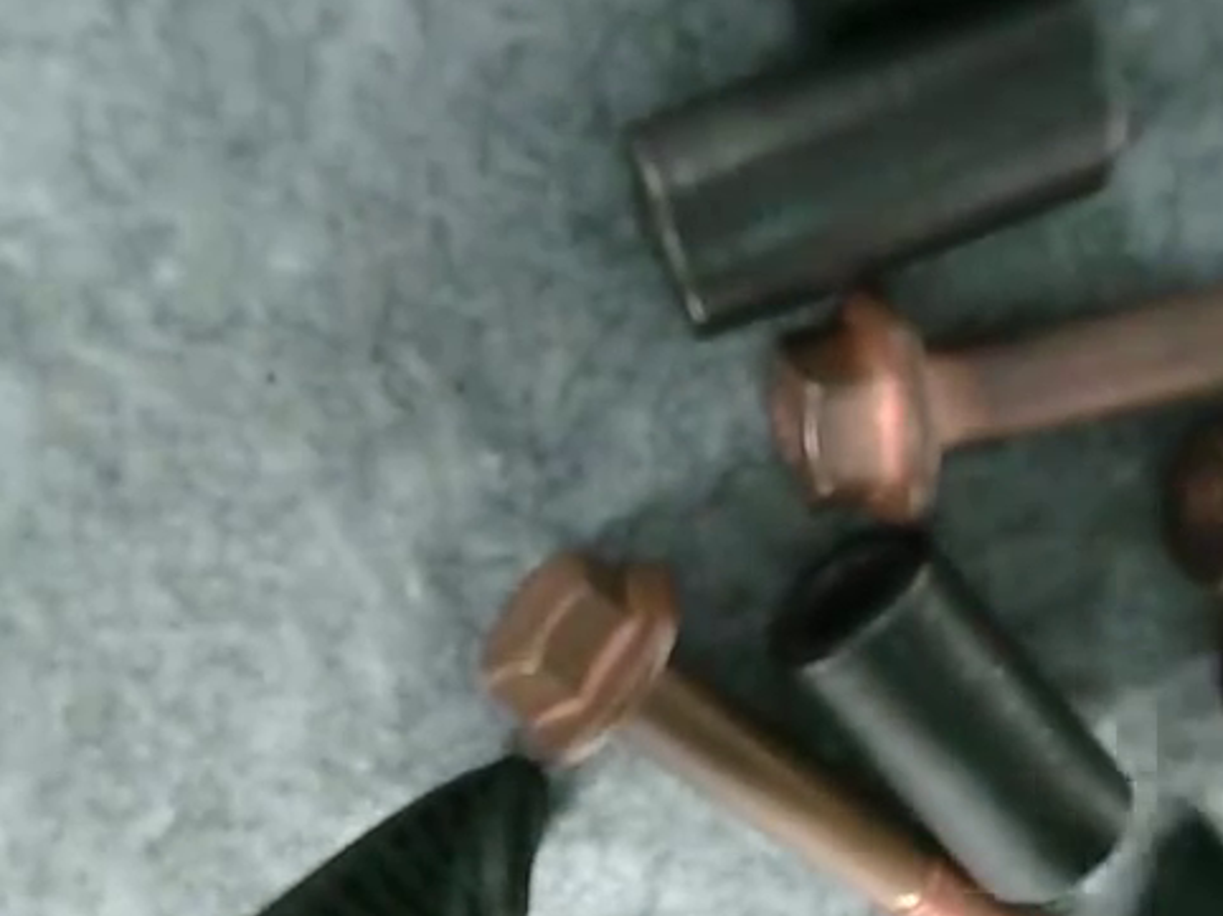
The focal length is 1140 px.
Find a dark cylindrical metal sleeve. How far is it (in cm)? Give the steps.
Pixel: (884, 633)
Opposite edges: (820, 561), (1090, 869)
Size in pixels = √((1090 - 820)² + (869 - 561)²) = 410 px
True size ≈ 3.7 cm
Distance = focal length · true size / size in pixels = 1140 · 3.7 / 410 = 10.3 cm
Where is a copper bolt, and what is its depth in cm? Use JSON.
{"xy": [869, 404], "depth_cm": 8.9}
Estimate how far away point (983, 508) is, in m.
0.10
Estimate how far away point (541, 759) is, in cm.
10.8
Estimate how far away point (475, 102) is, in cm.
8.7
